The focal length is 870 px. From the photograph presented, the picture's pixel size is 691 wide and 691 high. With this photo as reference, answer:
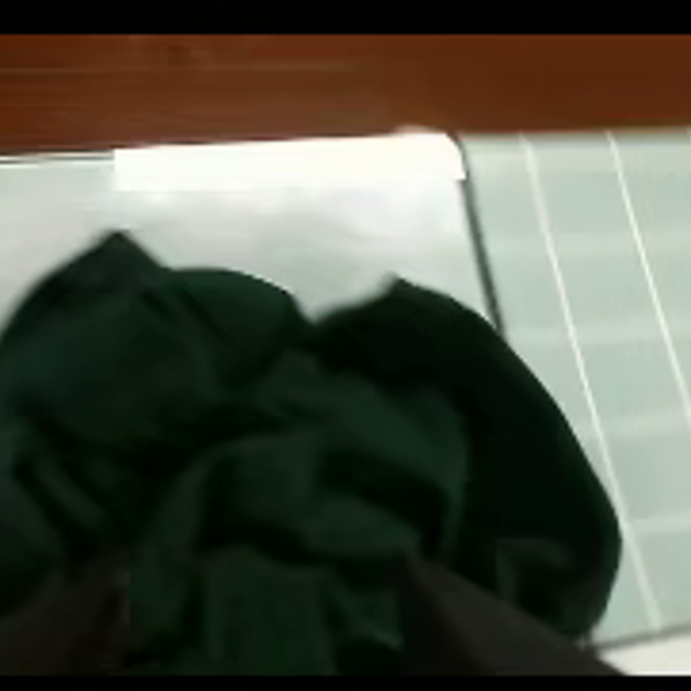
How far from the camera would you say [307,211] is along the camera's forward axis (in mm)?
408

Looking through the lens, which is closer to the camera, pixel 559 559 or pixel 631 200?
pixel 559 559

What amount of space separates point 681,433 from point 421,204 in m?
0.16

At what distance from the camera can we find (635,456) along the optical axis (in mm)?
409

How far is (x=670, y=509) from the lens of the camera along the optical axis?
1.323 ft

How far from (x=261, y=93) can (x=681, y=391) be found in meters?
0.24

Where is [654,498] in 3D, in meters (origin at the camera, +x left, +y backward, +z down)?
(-0.137, -0.403, 0.069)

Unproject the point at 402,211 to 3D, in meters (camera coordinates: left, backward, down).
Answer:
(-0.027, -0.425, -0.063)

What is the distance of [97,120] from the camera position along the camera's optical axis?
404mm

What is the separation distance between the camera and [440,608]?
16.4 cm

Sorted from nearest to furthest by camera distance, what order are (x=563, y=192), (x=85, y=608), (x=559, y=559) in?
(x=85, y=608)
(x=559, y=559)
(x=563, y=192)

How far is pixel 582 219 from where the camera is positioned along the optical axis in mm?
449

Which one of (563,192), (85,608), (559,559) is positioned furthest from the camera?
(563,192)

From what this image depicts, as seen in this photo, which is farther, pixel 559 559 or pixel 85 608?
pixel 559 559

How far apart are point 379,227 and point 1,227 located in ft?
0.56

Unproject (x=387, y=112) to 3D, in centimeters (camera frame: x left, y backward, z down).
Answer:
(-2.0, -44.5, -11.5)

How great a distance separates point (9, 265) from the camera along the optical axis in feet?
1.19

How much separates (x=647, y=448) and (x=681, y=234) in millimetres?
117

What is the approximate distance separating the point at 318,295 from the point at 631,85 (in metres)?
0.22

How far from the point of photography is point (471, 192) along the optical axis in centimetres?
43.9

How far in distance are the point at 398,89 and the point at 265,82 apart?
6.8 cm

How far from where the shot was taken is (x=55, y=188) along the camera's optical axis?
15.14 inches
